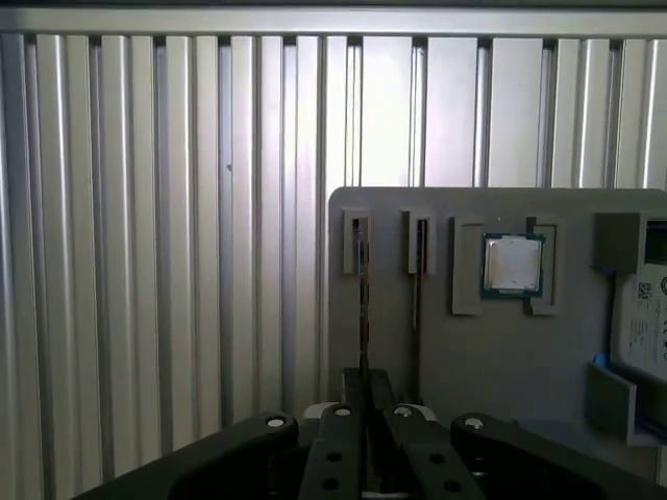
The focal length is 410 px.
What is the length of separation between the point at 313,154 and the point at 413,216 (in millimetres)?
74

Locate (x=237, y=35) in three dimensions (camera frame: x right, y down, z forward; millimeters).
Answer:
(-59, -133, 249)

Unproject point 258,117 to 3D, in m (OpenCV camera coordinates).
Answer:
(-0.046, -0.084, 0.251)

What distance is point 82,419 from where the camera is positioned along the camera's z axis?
26.6 cm

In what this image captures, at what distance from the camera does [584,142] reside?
248 millimetres

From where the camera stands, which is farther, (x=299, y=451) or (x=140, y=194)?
(x=140, y=194)

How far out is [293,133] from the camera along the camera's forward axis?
0.25 m

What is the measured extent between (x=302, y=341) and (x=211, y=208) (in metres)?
0.10

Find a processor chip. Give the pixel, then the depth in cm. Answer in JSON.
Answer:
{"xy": [514, 263], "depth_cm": 23.5}

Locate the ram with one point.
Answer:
(362,314)

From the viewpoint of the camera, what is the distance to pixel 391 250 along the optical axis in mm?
247

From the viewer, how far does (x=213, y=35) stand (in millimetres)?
249

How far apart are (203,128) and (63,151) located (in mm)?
90

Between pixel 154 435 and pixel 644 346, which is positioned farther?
pixel 154 435

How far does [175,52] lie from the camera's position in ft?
0.82

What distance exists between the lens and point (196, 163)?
25.4 centimetres

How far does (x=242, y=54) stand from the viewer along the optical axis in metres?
0.25

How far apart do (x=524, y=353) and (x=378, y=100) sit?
0.18 metres

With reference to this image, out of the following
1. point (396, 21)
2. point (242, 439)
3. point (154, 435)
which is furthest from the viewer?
point (154, 435)
